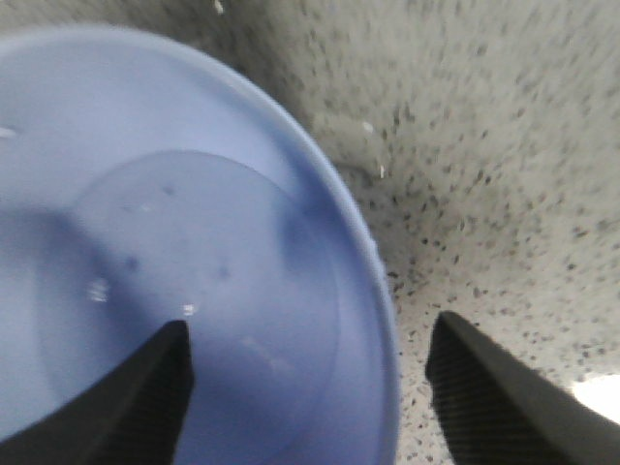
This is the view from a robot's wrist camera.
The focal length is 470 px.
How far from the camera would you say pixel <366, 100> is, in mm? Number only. 164
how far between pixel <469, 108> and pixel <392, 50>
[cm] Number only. 3.2
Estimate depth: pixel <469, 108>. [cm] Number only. 15.7
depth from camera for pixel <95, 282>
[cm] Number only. 17.0
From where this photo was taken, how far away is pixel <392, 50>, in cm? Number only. 16.2
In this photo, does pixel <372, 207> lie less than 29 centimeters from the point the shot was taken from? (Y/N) Y.
